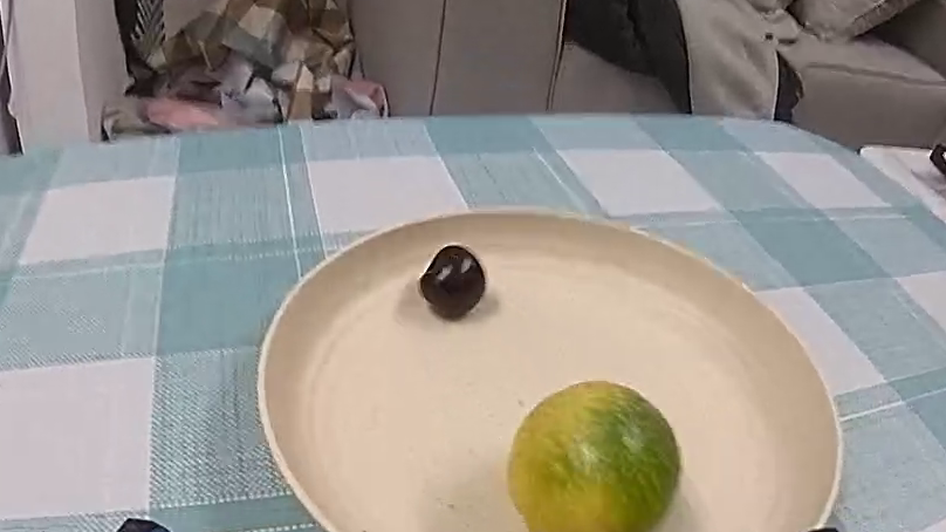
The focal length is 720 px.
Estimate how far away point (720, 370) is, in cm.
27.2
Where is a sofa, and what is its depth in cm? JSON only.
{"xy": [873, 88], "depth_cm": 115.3}
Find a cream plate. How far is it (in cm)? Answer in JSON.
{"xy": [381, 429], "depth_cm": 23.3}
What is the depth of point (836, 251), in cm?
37.2
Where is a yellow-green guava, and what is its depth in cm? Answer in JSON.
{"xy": [594, 468], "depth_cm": 17.9}
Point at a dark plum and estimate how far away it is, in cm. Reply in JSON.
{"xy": [454, 284], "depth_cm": 27.2}
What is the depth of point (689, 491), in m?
0.227
